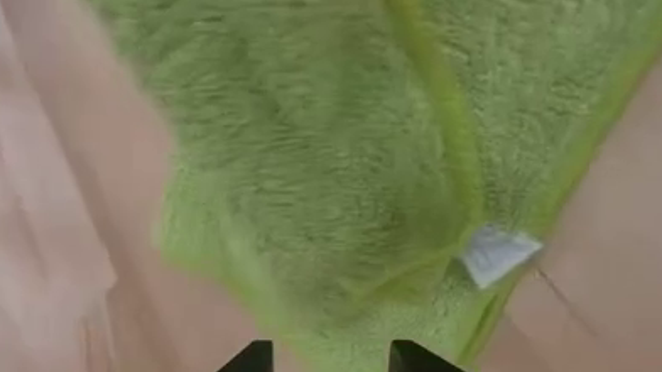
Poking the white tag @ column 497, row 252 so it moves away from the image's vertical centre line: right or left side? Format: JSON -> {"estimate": "left"}
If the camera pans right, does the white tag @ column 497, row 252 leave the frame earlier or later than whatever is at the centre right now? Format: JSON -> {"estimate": "later"}
